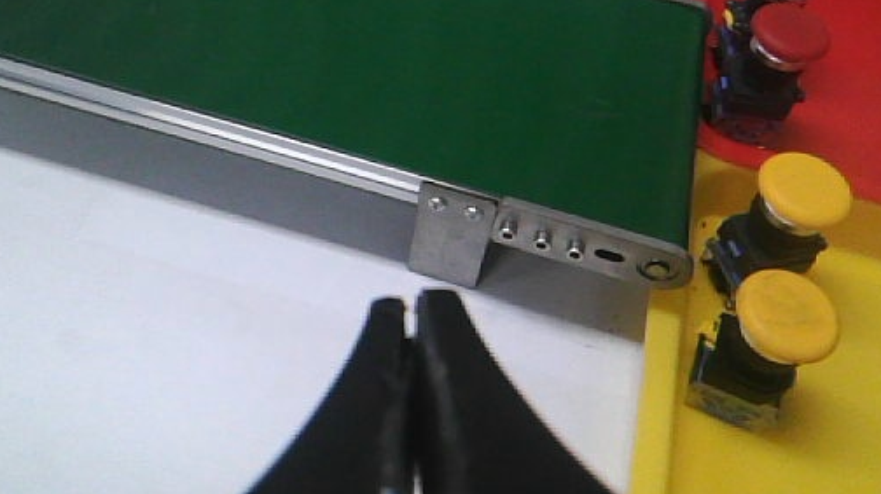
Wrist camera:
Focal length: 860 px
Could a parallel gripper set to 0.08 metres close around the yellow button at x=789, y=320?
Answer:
yes
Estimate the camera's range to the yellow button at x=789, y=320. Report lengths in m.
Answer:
Estimated at 0.32 metres.
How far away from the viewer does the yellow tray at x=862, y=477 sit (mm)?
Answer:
The depth is 357 millimetres.
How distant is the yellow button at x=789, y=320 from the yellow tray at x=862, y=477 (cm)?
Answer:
The distance is about 10 centimetres.
